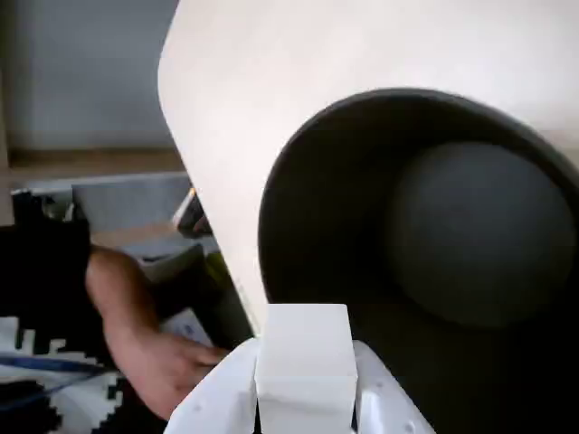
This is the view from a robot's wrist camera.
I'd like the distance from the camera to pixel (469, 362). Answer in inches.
6.2
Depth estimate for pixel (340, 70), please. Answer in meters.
0.221
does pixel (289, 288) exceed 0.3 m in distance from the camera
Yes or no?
no
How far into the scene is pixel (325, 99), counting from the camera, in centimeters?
23.2
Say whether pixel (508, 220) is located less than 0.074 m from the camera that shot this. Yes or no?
no
